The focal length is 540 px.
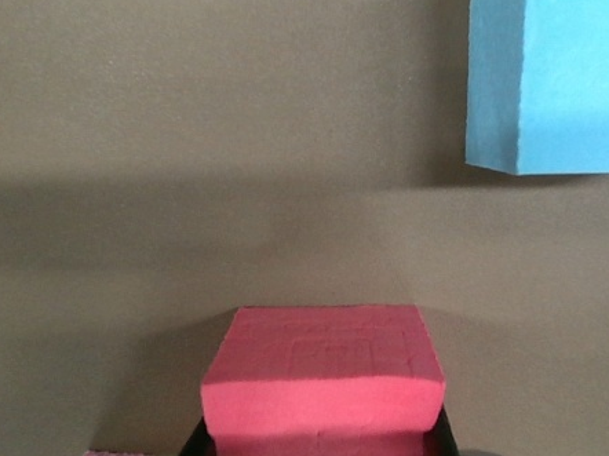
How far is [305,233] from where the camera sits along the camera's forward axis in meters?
0.182

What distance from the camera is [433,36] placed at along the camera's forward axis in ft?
0.552

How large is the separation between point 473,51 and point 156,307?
136mm

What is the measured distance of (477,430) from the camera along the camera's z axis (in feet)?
0.620

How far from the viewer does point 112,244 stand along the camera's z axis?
0.189m

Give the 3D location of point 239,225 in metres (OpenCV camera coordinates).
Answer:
(-0.022, -0.001, 0.184)

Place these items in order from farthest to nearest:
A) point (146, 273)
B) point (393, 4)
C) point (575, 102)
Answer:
point (146, 273) > point (393, 4) > point (575, 102)

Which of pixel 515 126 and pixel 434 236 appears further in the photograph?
pixel 434 236

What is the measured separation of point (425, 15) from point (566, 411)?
148 mm

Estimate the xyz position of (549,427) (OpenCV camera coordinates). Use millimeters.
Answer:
(89, 73, 186)

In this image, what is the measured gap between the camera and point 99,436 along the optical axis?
0.665 feet

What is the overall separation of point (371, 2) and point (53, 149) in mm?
116

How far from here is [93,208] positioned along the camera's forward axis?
0.188 m

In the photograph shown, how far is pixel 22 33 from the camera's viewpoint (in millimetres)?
181

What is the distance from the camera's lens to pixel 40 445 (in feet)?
0.675

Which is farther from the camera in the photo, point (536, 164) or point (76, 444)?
point (76, 444)

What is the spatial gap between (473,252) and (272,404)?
8.9 centimetres

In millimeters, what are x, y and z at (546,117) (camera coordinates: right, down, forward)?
(54, -25, 114)

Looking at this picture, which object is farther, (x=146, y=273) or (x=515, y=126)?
(x=146, y=273)

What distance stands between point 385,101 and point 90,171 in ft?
0.331

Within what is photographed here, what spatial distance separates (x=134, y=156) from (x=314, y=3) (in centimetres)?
7.8

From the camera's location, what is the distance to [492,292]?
180mm

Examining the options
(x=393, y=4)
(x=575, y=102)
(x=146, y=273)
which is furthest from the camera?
(x=146, y=273)
